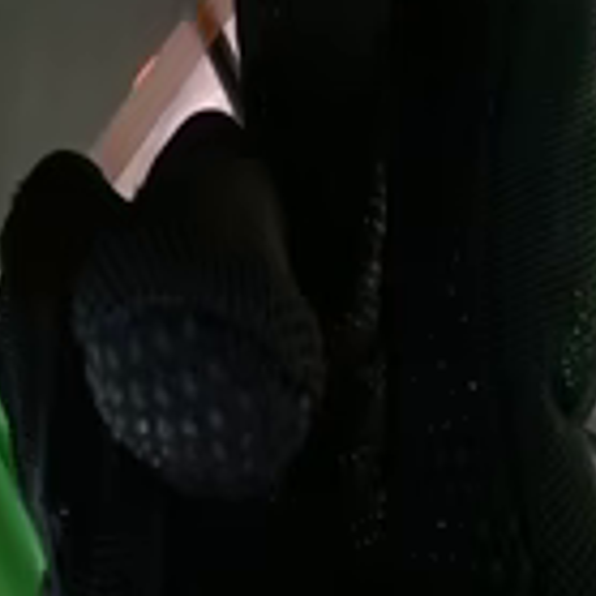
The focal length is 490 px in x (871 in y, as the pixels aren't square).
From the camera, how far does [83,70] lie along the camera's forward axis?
0.726 ft

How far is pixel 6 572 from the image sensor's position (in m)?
1.179

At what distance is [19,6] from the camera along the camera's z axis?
15.0cm

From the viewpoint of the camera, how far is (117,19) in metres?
0.221

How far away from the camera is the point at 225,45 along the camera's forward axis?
1.383 feet

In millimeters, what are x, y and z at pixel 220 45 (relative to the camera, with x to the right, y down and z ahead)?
(-69, -127, 421)

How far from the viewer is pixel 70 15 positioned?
0.182m

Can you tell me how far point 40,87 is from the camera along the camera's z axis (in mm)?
194

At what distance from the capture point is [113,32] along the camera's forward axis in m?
0.225

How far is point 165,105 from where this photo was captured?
410 mm
